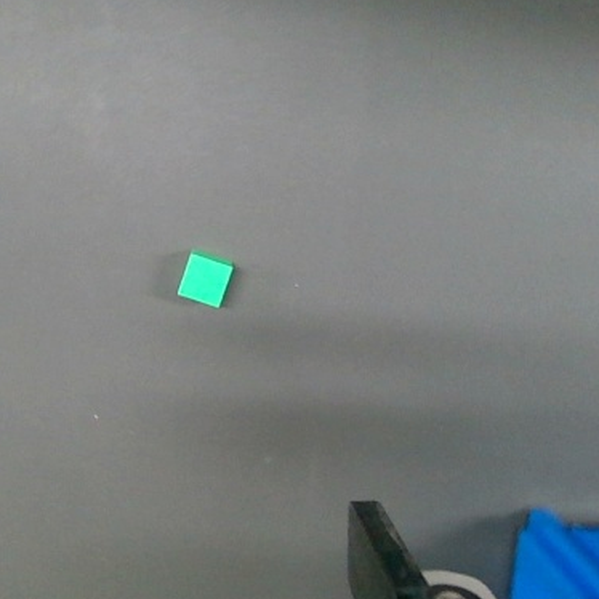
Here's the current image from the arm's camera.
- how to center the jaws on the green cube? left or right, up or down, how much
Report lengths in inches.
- Right 0.4 inches; up 2.4 inches.
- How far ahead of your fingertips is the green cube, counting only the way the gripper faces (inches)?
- Roughly 14.1 inches.
